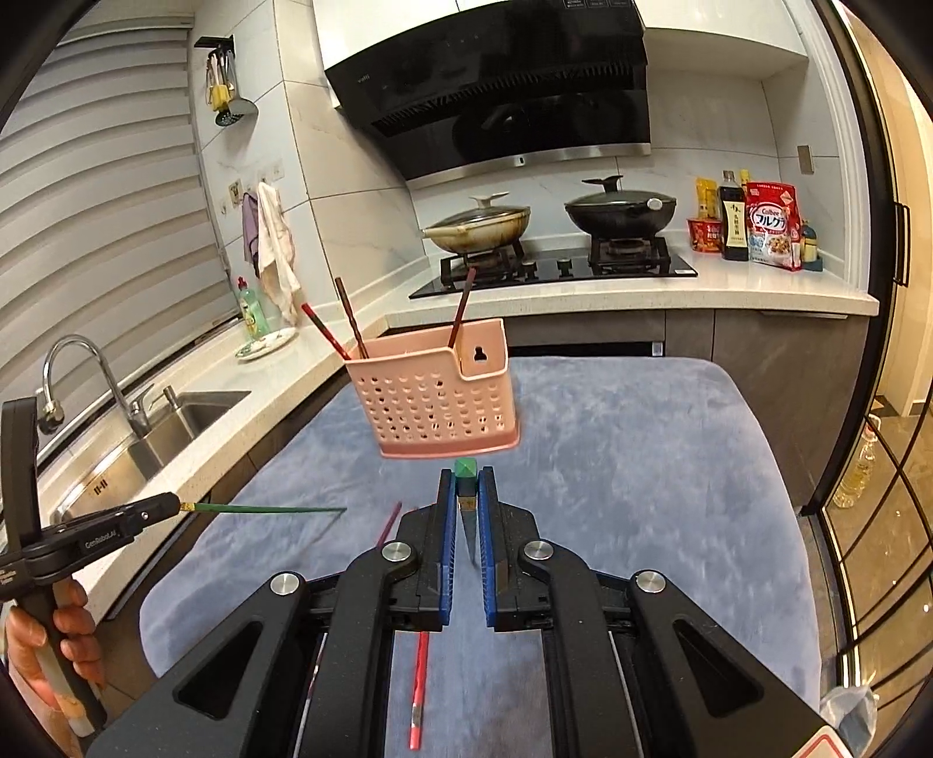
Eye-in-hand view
If you cut the picture in two and binned the half with the bright red chopstick near (315, 319), which half, left or right, did you bin?
Left.
Say someone nudges the bright red chopstick near (315, 319) straight toward the middle of the picture. Would it slide left or right?
Right.
